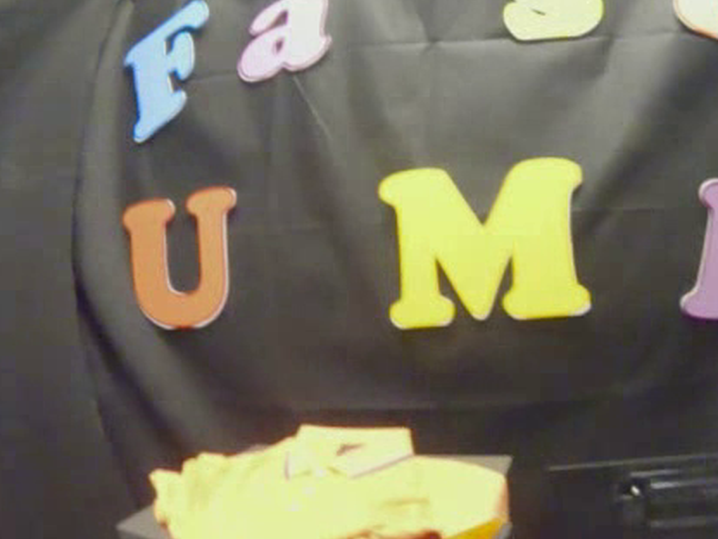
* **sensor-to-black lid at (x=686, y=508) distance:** 49.4cm
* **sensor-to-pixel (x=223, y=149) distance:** 113.5cm
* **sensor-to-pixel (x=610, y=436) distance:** 89.3cm
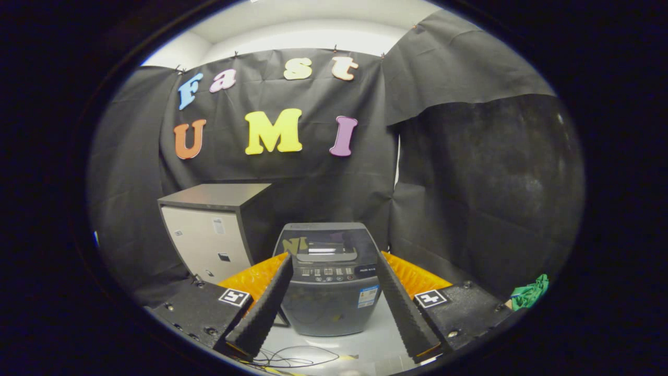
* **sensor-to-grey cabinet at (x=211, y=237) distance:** 38.6cm
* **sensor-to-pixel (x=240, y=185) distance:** 65.7cm
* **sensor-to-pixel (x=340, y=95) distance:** 93.1cm
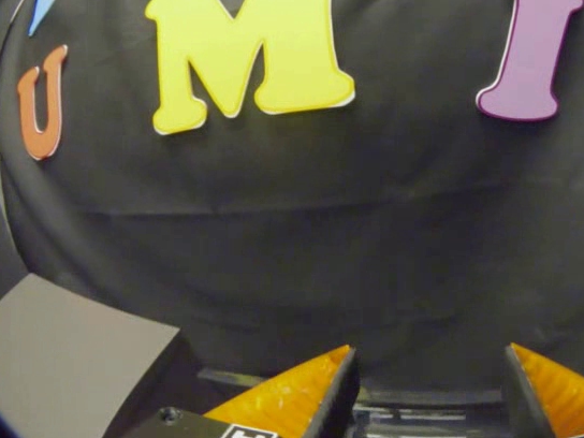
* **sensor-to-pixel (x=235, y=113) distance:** 52.0cm
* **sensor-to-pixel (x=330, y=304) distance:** 66.9cm
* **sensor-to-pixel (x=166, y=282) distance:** 76.1cm
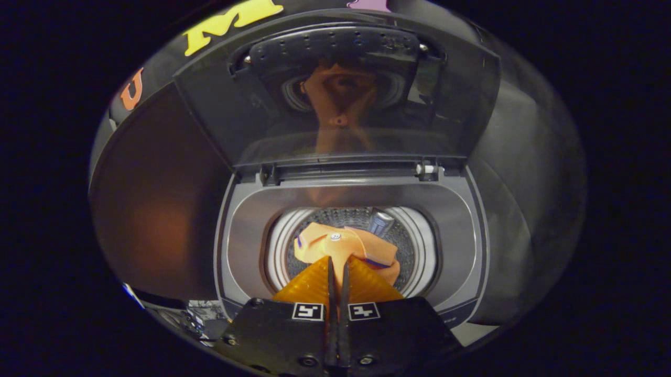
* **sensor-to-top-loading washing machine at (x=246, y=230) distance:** 23.2cm
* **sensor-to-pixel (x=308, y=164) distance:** 21.8cm
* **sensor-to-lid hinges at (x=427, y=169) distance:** 19.7cm
